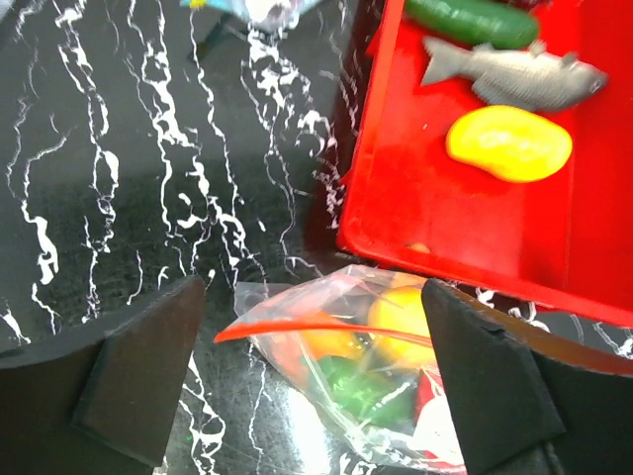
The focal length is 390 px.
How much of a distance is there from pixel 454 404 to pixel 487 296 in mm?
300

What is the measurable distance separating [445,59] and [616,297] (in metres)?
0.28

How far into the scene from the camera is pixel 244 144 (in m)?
0.35

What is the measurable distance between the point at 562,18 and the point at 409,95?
0.26 meters

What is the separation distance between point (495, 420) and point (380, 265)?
0.26m

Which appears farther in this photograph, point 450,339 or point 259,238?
point 259,238

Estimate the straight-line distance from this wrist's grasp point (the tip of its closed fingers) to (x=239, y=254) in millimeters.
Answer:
194

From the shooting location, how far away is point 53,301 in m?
0.29

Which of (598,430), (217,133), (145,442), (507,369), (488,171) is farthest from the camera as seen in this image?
(488,171)

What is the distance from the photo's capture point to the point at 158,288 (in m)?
0.31

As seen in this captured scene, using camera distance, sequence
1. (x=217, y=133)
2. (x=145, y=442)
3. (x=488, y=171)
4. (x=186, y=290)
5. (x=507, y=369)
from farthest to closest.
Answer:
1. (x=488, y=171)
2. (x=217, y=133)
3. (x=186, y=290)
4. (x=145, y=442)
5. (x=507, y=369)

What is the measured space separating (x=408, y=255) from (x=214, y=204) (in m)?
0.17

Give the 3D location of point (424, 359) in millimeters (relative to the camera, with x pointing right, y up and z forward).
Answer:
(56, -63, 203)

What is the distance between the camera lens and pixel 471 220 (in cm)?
39.3

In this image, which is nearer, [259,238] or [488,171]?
[259,238]

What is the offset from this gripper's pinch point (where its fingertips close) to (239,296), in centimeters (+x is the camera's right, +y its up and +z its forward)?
(-6.4, -2.7, 17.6)

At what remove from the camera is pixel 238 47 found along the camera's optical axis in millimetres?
366

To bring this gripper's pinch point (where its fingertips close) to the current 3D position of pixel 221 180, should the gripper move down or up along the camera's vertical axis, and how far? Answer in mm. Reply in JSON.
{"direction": "up", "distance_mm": 72}

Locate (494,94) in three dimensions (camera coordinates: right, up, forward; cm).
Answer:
(18.7, 15.6, 40.7)

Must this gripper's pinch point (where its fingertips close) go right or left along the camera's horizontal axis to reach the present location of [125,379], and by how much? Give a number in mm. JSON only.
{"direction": "left", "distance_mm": 44}

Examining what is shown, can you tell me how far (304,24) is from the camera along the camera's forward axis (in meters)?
0.39

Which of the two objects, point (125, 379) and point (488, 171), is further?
point (488, 171)

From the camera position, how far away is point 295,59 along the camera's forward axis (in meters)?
0.38

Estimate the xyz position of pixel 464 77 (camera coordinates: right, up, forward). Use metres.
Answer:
(0.162, 0.180, 0.423)

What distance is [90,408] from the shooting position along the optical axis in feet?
0.25

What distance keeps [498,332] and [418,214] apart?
29.3 centimetres

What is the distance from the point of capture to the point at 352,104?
38.6 cm
